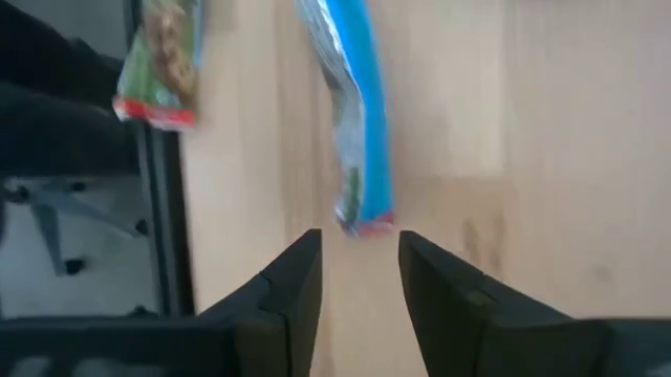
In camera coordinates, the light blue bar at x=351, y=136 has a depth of 15.7 cm.
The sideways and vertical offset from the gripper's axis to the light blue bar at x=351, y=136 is 0.3 cm left and 2.3 cm up.
